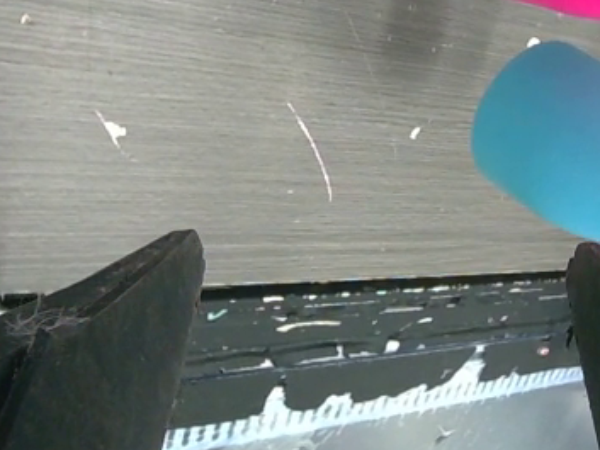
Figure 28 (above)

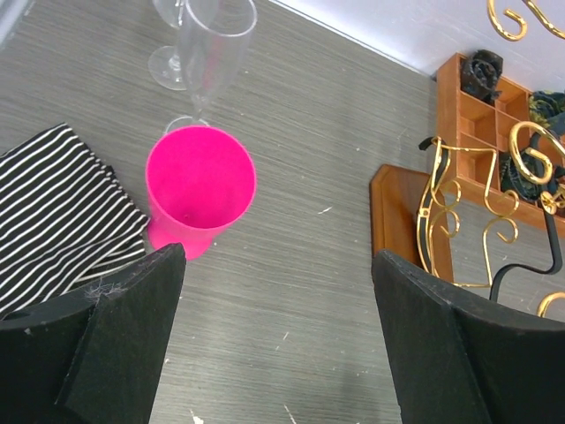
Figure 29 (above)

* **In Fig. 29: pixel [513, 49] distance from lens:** 597 mm.
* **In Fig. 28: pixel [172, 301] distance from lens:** 136 mm.
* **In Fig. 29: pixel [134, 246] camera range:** 370 mm.
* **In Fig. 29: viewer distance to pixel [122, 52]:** 443 mm.
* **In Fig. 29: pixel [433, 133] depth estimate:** 606 mm.
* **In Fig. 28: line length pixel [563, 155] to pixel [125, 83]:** 223 mm.
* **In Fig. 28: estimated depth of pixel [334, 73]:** 394 mm.
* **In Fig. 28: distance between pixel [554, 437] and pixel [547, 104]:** 524 mm.
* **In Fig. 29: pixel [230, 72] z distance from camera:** 301 mm.
